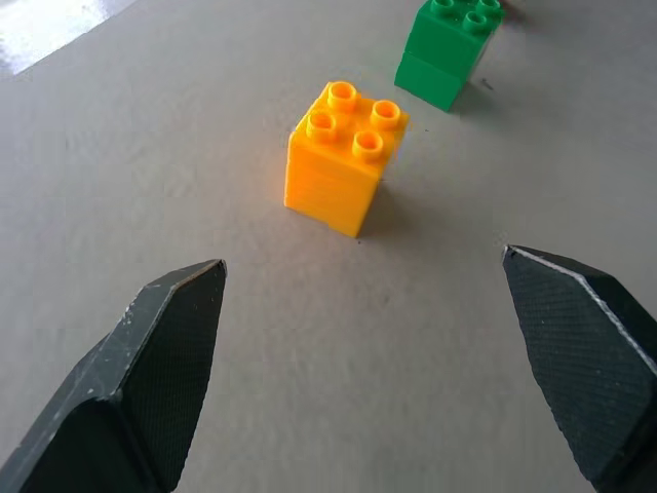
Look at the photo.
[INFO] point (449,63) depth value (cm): 17
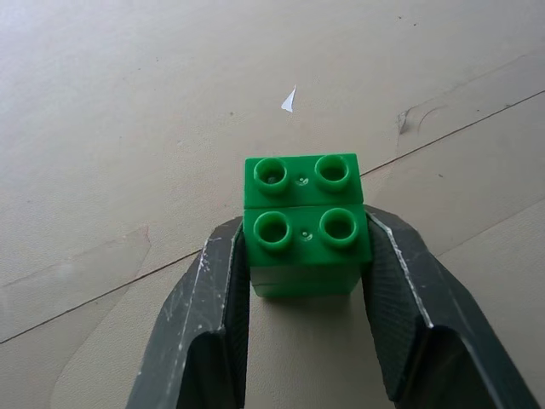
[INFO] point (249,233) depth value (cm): 9
